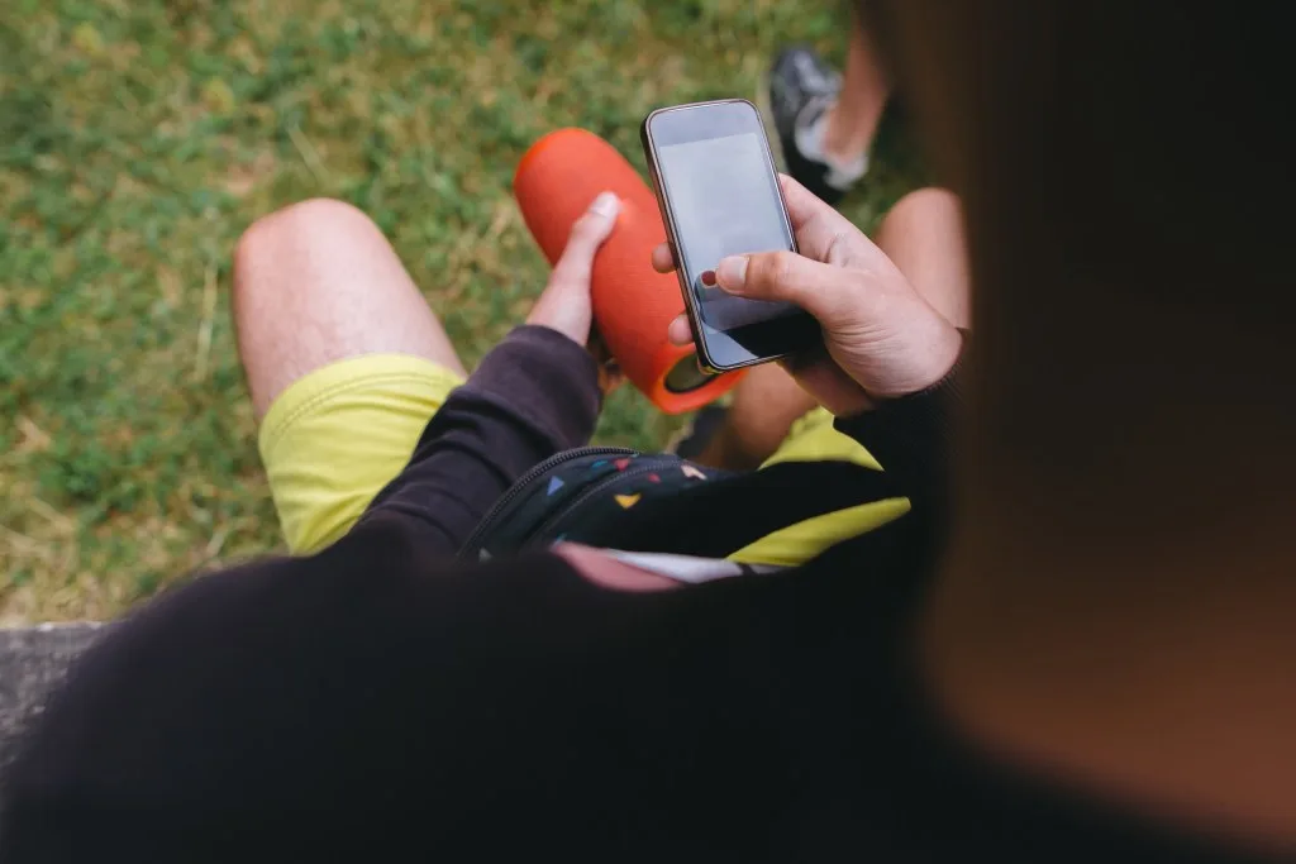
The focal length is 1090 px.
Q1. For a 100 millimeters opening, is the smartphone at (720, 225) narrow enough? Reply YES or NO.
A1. YES

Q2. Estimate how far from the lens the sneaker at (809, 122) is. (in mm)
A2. 1002 millimeters

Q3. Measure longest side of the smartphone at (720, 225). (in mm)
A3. 133 millimeters

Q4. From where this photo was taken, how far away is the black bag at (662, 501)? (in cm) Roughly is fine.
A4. 57 centimeters

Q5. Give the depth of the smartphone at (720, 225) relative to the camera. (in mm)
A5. 544 millimeters

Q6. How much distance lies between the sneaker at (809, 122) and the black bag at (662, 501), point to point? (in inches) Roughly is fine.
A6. 22 inches

